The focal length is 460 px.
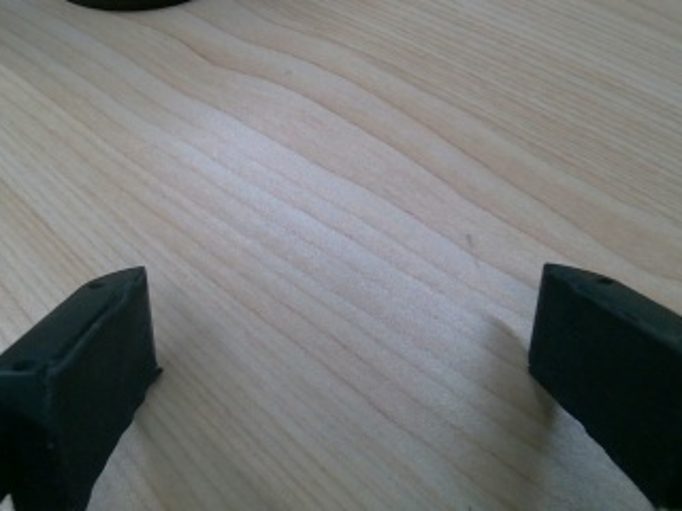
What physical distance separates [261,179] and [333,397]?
0.198ft

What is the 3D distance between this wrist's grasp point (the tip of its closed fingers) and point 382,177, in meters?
0.034

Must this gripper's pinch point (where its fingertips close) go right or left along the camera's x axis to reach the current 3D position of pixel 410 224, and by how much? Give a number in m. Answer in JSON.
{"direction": "right", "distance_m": 0.018}

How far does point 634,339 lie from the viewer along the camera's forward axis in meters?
0.069

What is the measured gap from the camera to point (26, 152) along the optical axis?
0.407 feet

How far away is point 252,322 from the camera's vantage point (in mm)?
105

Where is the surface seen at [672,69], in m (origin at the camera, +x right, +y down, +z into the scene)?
(0.106, -0.060, 0.157)

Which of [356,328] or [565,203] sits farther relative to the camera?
[565,203]

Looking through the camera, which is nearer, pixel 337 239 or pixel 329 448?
pixel 329 448

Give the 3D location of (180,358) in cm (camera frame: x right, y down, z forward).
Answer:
(-3.6, 2.3, 10.0)

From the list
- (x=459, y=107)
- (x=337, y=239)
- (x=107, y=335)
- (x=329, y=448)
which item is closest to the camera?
(x=107, y=335)

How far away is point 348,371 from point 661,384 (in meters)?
0.056

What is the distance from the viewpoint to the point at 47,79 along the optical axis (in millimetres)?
138

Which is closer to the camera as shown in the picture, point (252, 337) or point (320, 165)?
point (252, 337)

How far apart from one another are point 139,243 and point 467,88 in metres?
0.108

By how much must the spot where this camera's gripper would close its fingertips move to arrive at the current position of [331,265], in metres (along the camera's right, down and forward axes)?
(-0.002, -0.004, 0.001)

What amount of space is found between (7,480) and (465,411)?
0.267 ft

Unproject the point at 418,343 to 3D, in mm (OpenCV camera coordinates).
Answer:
(17, 20, 106)

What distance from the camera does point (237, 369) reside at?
0.100m

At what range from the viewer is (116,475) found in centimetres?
8.8

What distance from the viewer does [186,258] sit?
11.2 cm

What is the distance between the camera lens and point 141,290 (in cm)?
7.8

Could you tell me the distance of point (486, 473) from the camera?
94mm

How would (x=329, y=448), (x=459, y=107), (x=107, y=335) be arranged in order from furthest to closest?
(x=459, y=107) → (x=329, y=448) → (x=107, y=335)

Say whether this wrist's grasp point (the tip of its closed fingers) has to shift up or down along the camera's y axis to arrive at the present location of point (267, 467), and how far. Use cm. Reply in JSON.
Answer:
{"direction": "down", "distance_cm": 3.6}

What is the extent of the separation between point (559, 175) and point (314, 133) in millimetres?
69

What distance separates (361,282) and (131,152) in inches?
2.94
